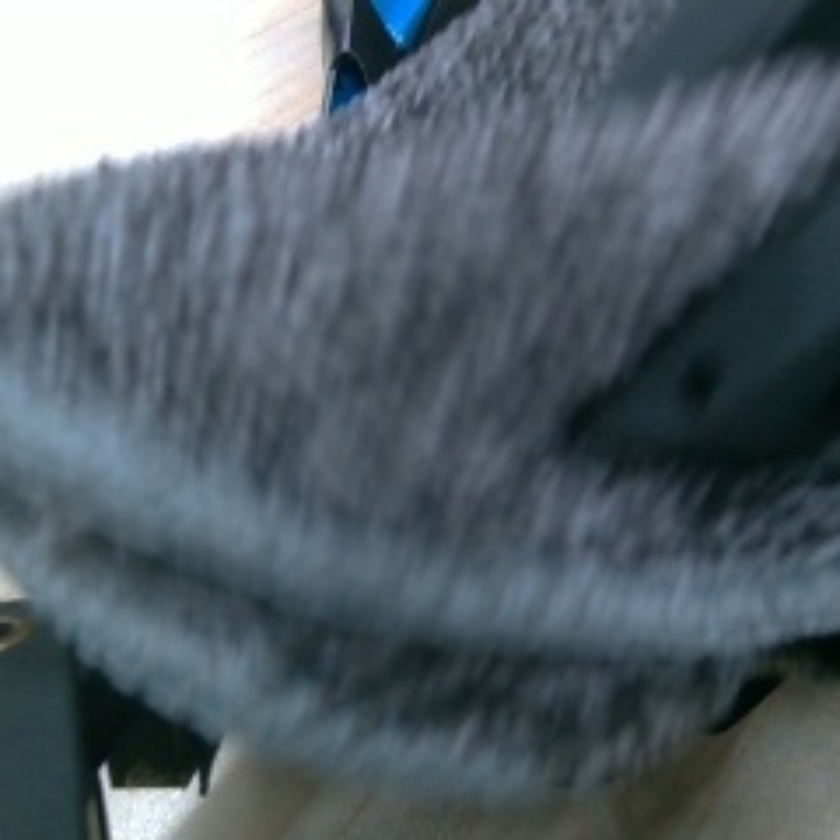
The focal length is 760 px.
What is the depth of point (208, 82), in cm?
15.6
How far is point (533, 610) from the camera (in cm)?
5.3
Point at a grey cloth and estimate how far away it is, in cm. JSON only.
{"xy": [215, 372], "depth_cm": 4.6}
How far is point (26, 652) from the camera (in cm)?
6.1
